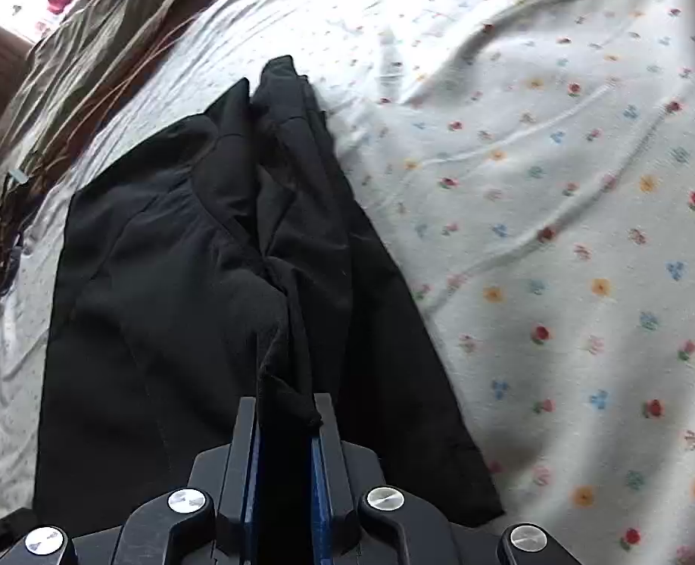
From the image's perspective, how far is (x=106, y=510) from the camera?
0.227 m

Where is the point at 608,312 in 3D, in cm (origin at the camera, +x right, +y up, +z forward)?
(9.7, -1.0, 15.3)

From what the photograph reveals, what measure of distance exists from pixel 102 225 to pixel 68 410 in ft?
0.544

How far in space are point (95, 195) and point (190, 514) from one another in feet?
1.358

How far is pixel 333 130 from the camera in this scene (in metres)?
0.305

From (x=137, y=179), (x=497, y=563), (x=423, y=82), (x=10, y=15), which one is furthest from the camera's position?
(x=10, y=15)

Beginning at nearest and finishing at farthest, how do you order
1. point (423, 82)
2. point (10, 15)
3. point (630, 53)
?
1. point (630, 53)
2. point (423, 82)
3. point (10, 15)

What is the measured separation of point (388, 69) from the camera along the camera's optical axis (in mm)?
294

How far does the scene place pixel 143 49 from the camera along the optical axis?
73.4 cm

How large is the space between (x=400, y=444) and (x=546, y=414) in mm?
58

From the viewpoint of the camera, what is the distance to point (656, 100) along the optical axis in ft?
0.531

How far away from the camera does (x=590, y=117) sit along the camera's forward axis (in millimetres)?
182

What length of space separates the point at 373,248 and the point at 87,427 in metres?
0.229

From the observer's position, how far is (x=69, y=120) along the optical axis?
794 millimetres

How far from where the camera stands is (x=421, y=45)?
11.31 inches

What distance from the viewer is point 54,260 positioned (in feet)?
1.942

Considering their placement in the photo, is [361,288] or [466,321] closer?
[466,321]

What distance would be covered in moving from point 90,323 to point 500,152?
302 millimetres

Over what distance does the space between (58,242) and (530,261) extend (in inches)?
26.67

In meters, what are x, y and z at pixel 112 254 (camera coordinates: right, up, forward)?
(-0.183, 0.022, 0.331)

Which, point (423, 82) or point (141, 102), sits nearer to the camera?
point (423, 82)

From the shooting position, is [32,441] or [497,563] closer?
[497,563]

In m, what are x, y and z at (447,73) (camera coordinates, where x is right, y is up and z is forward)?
(0.064, 0.126, 0.259)
